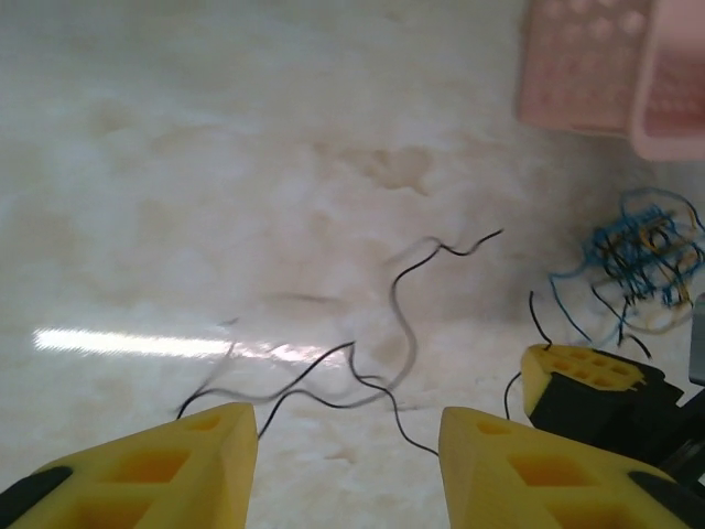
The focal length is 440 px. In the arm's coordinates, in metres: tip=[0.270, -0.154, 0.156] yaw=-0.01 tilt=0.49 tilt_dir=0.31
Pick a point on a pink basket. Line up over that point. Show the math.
Pink basket: pixel (615, 66)
Going straight down, the gripper lands at: (218, 258)
Offset right in the picture ≈ 0.181 m
Offset up in the picture ≈ 0.092 m
Picture right, in the arm's axes = (cos(yaw), sin(yaw)) = (cos(-0.01), sin(-0.01)) = (1.000, -0.010)
Picture up, in the arm's axes = (-sin(yaw), cos(yaw)) = (0.010, 1.000)
Move = offset right × picture right + offset up × picture up = 0.181 × (1.000, -0.010) + 0.092 × (0.010, 1.000) = (0.182, 0.090) m
New position = tip + move = (0.270, -0.154) + (0.182, 0.090) = (0.452, -0.064) m
Length of the move = √(0.182² + 0.090²) = 0.203 m
Lined up before the move (within 0.02 m)? 0.203 ≥ 0.02, so no
